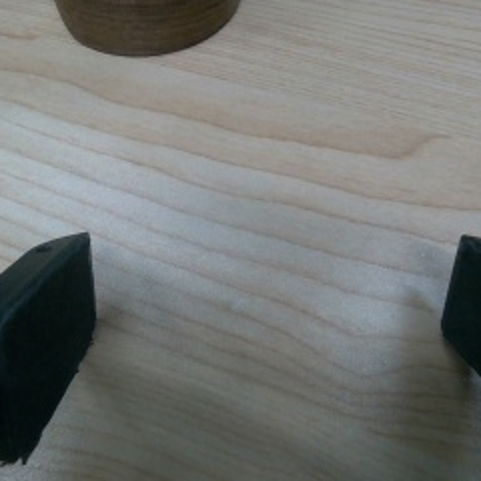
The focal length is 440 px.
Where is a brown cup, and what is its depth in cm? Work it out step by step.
Pixel: (125, 27)
Edge pixels: (69, 28), (219, 28)
Apparent size = 219 - 69 = 150 px
Physical size ≈ 4.9 cm
Distance from the camera = focal length × physical size / apparent size = 440 × 4.9 / 150 = 14.4 cm
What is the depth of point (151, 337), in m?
0.100
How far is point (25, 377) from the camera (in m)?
0.064
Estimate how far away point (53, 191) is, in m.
0.119
